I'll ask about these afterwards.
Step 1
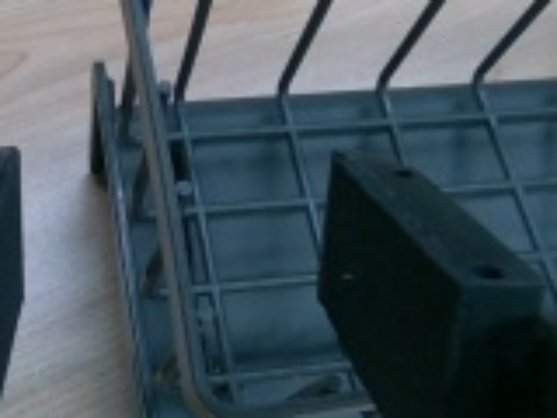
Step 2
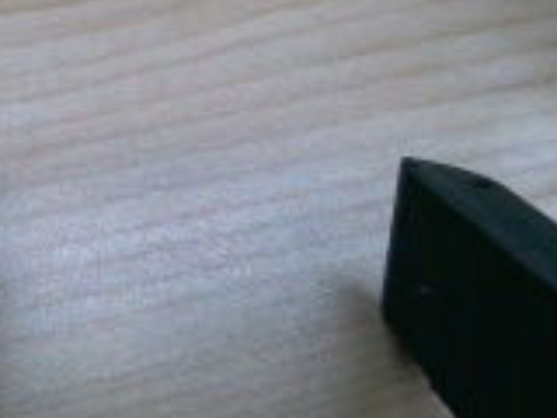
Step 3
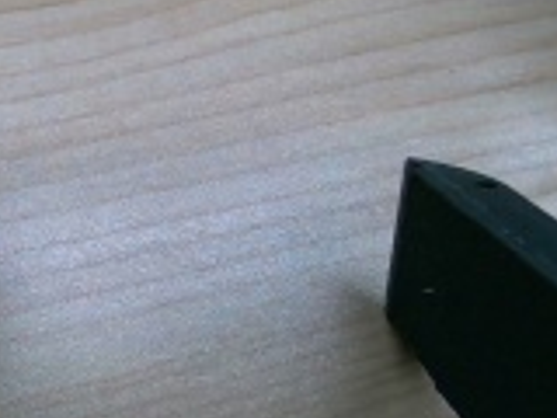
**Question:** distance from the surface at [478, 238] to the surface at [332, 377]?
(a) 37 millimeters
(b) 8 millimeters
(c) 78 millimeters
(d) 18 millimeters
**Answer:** a

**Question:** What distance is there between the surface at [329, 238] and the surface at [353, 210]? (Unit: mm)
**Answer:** 6 millimeters

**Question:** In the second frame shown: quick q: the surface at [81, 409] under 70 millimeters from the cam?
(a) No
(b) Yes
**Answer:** a

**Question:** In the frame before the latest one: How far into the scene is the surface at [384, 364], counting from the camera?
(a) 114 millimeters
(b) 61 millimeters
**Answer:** a

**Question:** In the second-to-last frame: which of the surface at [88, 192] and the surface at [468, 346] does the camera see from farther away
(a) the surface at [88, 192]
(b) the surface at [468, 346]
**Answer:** a

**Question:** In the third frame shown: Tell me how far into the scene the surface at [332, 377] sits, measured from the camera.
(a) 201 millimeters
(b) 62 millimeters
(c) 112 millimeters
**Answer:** c

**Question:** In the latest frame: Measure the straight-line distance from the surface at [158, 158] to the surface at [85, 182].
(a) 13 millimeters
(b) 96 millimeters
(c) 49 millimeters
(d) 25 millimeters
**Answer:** a

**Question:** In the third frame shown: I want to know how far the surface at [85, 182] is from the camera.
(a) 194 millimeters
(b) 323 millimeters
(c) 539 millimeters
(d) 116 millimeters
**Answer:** d

